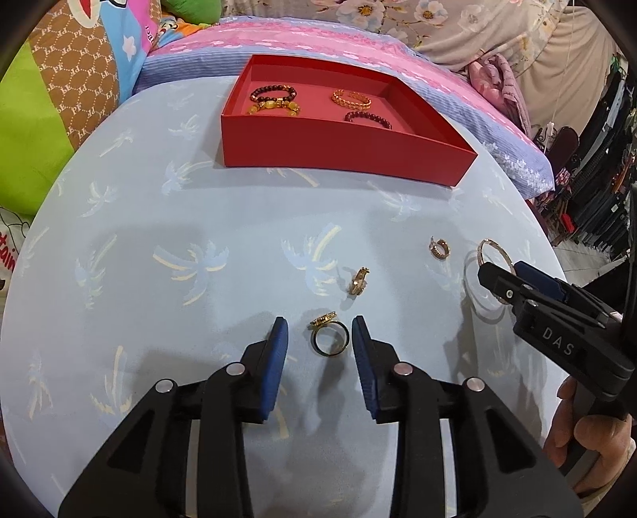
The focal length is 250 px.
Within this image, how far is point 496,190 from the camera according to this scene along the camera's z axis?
0.890ft

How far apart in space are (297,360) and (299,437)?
0.140 ft

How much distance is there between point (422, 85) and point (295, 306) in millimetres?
542

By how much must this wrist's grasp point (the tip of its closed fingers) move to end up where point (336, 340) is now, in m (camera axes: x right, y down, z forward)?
(0.010, 0.011, 0.001)

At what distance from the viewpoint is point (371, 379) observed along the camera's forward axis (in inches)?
3.05

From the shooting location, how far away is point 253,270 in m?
0.143

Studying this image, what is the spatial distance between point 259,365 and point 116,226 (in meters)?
0.154

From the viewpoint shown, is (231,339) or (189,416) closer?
(189,416)

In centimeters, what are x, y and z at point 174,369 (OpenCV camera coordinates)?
(-7.6, 5.8, 10.4)

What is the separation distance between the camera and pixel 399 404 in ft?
0.212

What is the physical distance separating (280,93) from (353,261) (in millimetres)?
274

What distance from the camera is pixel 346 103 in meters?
0.286

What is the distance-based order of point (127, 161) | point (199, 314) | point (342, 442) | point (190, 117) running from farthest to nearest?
point (190, 117) → point (127, 161) → point (199, 314) → point (342, 442)

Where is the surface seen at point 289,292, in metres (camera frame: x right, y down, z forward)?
(-0.017, 0.019, 0.141)

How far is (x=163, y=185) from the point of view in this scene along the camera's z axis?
0.163m

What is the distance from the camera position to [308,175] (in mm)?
195

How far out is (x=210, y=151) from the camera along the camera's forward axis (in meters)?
0.193

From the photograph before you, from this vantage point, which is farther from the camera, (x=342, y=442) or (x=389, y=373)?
(x=342, y=442)

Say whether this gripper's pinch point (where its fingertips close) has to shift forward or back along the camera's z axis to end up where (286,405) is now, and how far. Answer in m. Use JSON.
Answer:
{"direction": "back", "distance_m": 0.023}

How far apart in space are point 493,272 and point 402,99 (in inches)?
12.16

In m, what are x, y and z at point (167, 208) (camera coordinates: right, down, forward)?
(-0.111, -0.037, 0.153)

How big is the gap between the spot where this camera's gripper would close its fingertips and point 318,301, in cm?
1.5

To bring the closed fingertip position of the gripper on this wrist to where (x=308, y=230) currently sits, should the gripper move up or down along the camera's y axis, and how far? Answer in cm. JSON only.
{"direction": "up", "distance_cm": 5.4}

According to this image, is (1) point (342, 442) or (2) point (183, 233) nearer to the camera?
(1) point (342, 442)

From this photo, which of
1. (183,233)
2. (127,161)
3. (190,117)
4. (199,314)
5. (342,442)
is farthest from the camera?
(190,117)

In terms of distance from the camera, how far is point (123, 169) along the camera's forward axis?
16.4 centimetres

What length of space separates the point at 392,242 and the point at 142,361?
182mm
